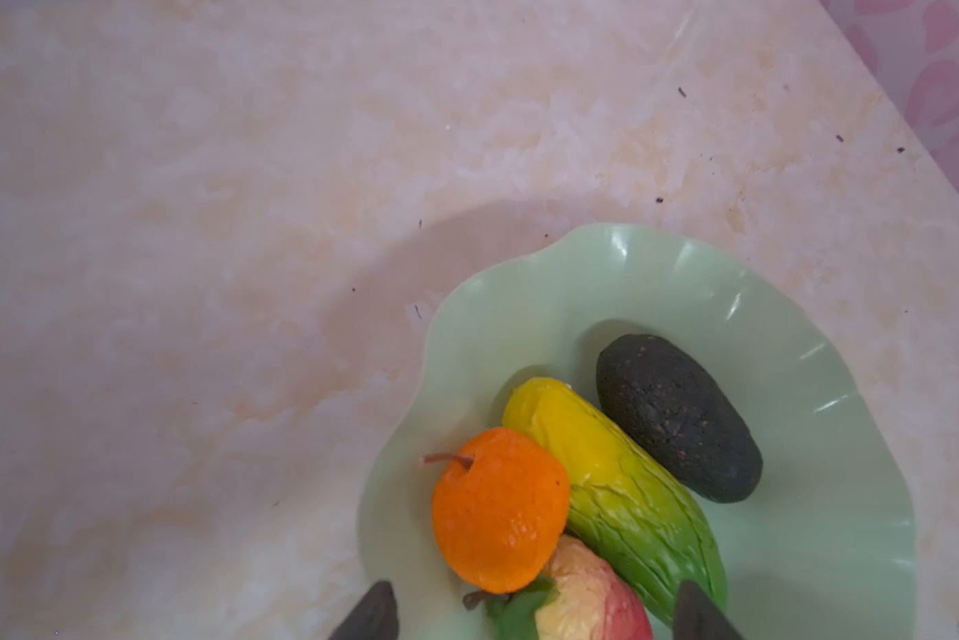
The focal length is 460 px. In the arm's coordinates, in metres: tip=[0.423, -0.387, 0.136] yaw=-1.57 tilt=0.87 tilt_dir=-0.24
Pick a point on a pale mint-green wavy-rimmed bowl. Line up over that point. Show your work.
Pale mint-green wavy-rimmed bowl: at (817, 543)
Going straight down, the gripper lands at: (478, 583)
Offset right in the image ≈ 0.163 m
Offset up in the image ≈ 0.009 m
Image right, in the arm's axes = (cos(yaw), sin(yaw)) = (cos(-1.57), sin(-1.57)) = (0.001, -1.000)
Image up, in the arm's axes = (-sin(yaw), cos(yaw)) = (1.000, 0.001)
Move = offset right * image right + offset up * image up = 0.163 * (0.001, -1.000) + 0.009 * (1.000, 0.001) = (0.009, -0.163) m
Target = tip + move = (0.423, -0.387) + (0.009, -0.163) = (0.432, -0.550) m
Length of the move = sqrt(0.009^2 + (-0.163)^2) = 0.163 m
Lined up already (within 0.02 m)? 0.163 >= 0.02, so no
